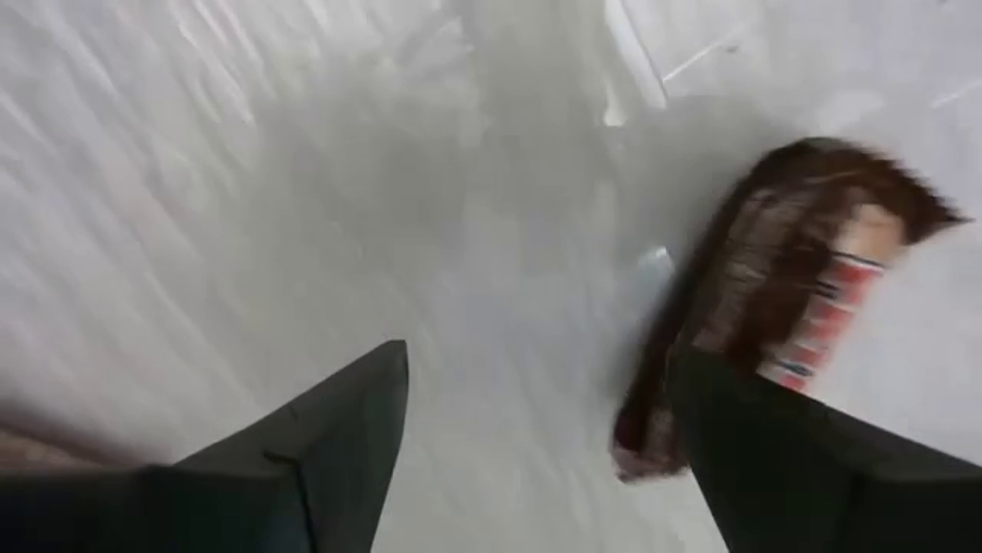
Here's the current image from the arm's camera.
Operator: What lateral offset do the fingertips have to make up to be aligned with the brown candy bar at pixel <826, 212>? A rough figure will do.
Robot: Should be 2 inches right.
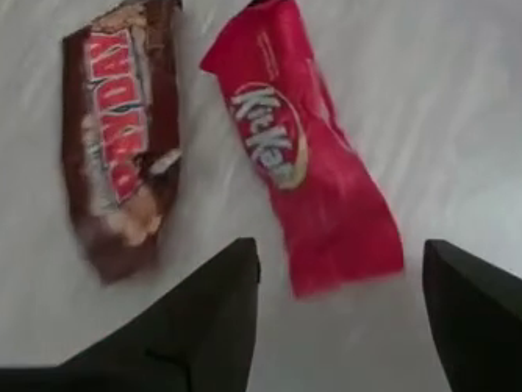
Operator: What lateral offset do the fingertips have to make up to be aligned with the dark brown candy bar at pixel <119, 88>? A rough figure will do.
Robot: Should be 2 inches left.
